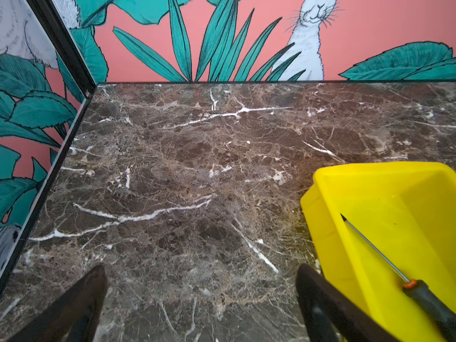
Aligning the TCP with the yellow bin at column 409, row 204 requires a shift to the right.
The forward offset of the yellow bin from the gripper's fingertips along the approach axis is 16.7 centimetres.
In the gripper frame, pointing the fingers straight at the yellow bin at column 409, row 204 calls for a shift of 31.7 centimetres to the right and 9.1 centimetres down.
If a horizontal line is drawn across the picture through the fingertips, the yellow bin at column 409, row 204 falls above it.
